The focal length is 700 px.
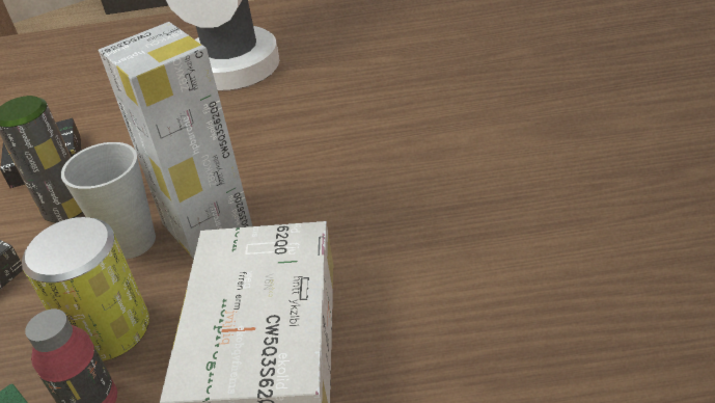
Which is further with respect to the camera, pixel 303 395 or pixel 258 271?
pixel 258 271

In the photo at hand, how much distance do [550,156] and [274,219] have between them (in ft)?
1.00

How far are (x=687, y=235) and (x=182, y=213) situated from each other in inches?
18.62

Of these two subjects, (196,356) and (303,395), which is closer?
(303,395)

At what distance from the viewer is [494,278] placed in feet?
2.10

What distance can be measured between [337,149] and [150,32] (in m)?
0.27

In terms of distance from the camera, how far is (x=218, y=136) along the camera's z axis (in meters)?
0.64

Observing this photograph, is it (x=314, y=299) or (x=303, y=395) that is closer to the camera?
(x=303, y=395)

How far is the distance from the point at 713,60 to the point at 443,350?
1.834 ft

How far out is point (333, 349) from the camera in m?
0.60

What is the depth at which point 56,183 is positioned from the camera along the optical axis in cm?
72.4

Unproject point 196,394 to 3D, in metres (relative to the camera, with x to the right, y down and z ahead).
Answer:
(-0.116, 0.139, 0.505)

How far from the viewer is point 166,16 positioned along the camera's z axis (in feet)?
3.72

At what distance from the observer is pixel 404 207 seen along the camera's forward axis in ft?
2.38

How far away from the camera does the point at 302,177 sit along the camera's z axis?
779 mm

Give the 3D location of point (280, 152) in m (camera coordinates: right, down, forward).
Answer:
(-0.090, -0.058, 0.818)

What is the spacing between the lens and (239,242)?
24.47 inches
